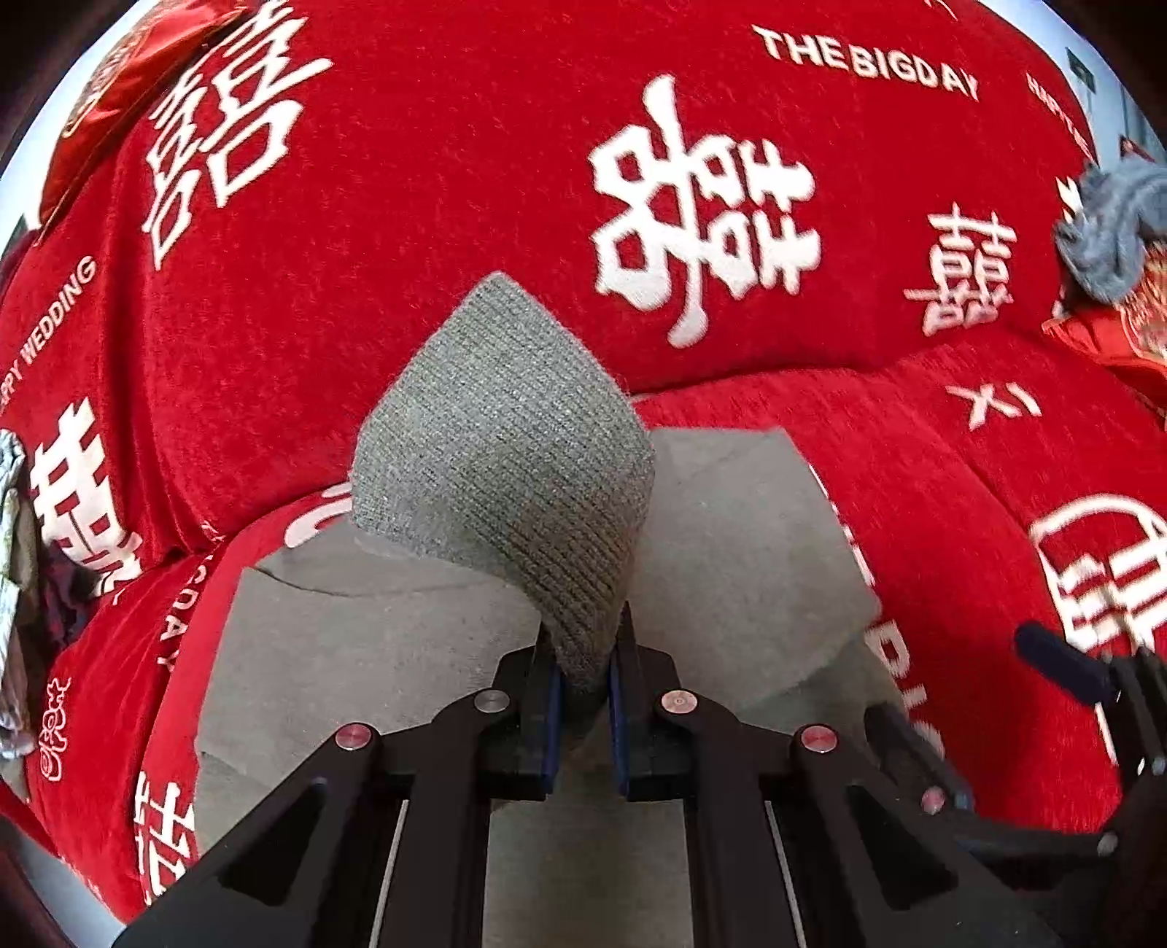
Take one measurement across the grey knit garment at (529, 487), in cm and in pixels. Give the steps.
Real size ≈ 5.2 cm
Opposite edges: (470, 567), (611, 379)
Apparent size = sqrt((611 - 470)^2 + (567 - 379)^2) = 235 px
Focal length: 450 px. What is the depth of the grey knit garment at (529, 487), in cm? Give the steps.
Depth = focal length * real size / apparent size = 450 * 5.2 / 235 = 10.0 cm
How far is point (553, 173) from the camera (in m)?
0.246
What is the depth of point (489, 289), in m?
0.097
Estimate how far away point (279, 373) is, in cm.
28.8
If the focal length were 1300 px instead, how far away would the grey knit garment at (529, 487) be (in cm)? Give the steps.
Depth = focal length * real size / apparent size = 1300 * 5.2 / 235 = 28.8 cm
